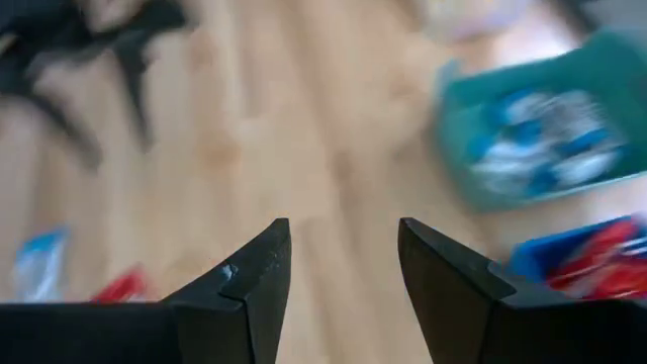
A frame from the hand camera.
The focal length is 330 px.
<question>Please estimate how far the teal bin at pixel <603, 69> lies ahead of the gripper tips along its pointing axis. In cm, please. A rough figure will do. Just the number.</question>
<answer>24</answer>
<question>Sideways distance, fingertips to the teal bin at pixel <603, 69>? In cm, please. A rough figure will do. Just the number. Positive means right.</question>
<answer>26</answer>
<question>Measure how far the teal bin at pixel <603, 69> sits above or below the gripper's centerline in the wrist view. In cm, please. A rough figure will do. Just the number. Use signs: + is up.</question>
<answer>5</answer>
